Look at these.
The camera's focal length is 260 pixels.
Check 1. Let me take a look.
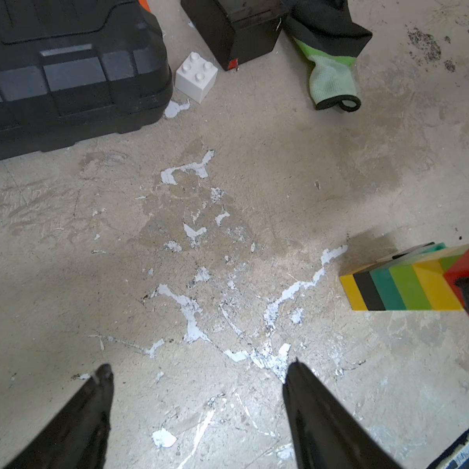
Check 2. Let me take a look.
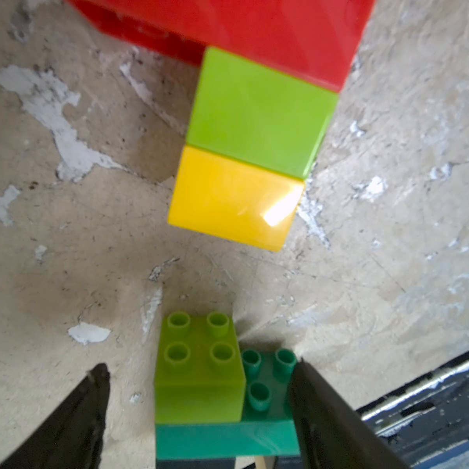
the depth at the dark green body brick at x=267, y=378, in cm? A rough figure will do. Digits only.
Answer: 11
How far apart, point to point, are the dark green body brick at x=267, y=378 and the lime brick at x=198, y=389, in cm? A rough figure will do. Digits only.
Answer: 4
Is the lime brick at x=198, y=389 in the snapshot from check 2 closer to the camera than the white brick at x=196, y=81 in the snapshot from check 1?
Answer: Yes
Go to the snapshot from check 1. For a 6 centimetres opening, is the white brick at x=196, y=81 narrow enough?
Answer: Yes
